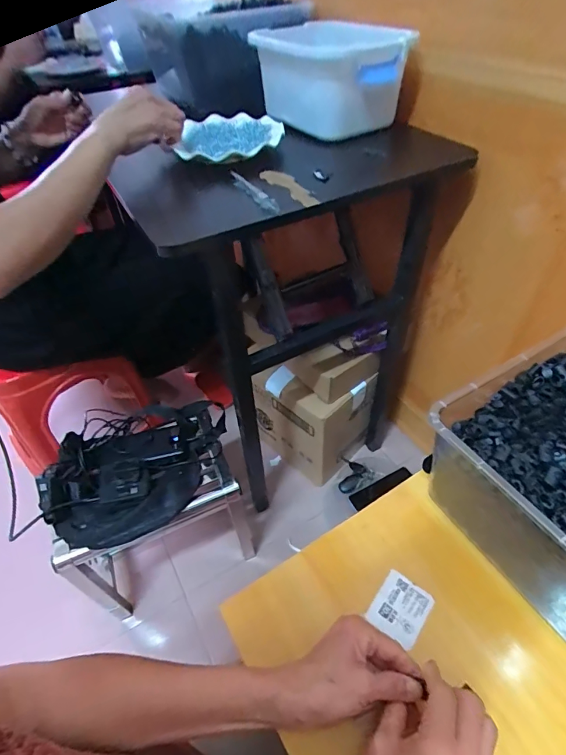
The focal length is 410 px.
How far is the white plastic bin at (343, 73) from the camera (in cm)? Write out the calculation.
Edge pixels: (248, 39), (418, 39)
Actual size ≈ 28.6 cm
Size in pixels = 418 − 248 = 170 px
Distance from the camera = focal length × actual size / size in pixels = 410 × 28.6 / 170 = 69.0 cm
